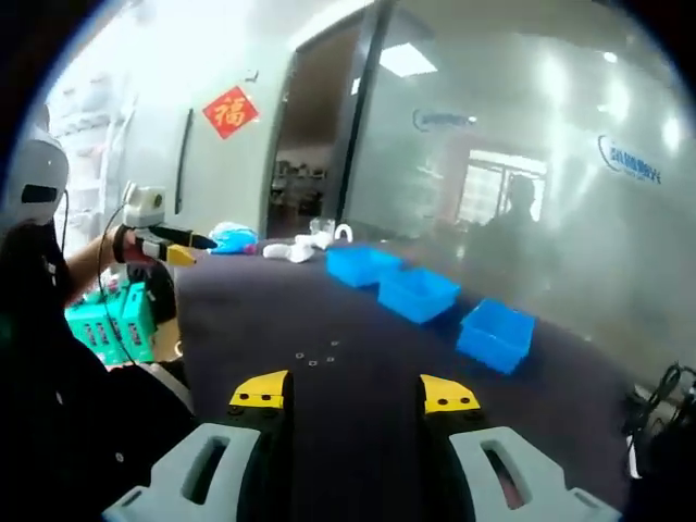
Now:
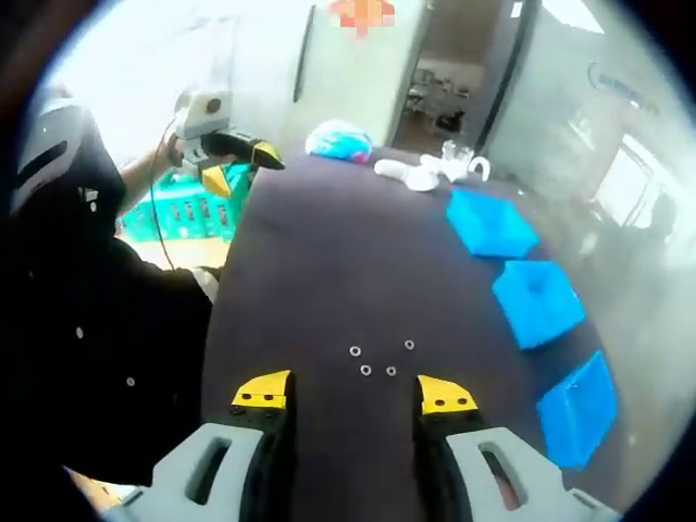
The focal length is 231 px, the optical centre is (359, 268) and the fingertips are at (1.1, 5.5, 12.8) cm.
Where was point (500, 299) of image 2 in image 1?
[387, 304]
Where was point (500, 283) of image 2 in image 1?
[382, 294]
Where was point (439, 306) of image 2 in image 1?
[344, 321]
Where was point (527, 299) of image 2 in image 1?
[411, 295]
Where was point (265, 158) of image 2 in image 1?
[201, 241]
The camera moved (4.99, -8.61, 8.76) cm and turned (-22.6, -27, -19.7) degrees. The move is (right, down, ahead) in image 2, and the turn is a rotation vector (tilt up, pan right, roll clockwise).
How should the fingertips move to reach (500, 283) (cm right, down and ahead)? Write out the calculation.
In image 1: (382, 294)
Lens distortion: large, but it mostly cancels out here
With the camera's turn undone = (382, 294) rotated by (22.6, 27, 19.7) degrees = (513, 227)
Parallax in y = 227 - 283 = -56 px
Pixels from centre = 227 - 268 = -41 px
Depth = (focal length · move down - pixels from centre · move ahead) / parallax = (231 · (-8.61) - (-41) · 8.76) / (-56) = (-1988.91 - (-359.16)) / (-56) = -1629.75 / (-56) = 29.1 cm
Right of the camera ≈ 20.5 cm
Down from the camera ≈ 2.1 cm
Offset = (right, down, depth) - fingertips = (20.5, 2.1, 29.1) - (1.1, 5.5, 12.8) = (19.4, -3.4, 16.3) cm
Between the fingers? no
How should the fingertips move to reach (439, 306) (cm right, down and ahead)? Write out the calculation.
In image 1: (344, 321)
Lens distortion: small
With the camera's turn undone = (344, 321) rotated by (22.6, 27, 19.7) degrees = (455, 241)
Parallax in y = 241 - 306 = -65 px
Pixels from centre = 241 - 268 = -27 px
Depth = (focal length · move down - pixels from centre · move ahead) / parallax = (231 · (-8.61) - (-27) · 8.76) / (-65) = (-1988.91 - (-236.52)) / (-65) = -1752.39 / (-65) = 27.0 cm
Right of the camera ≈ 9.8 cm
Down from the camera ≈ 4.6 cm
Offset = (right, down, depth) - fingertips = (9.8, 4.6, 27.0) - (1.1, 5.5, 12.8) = (8.7, -0.9, 14.2) cm
Between the fingers? no
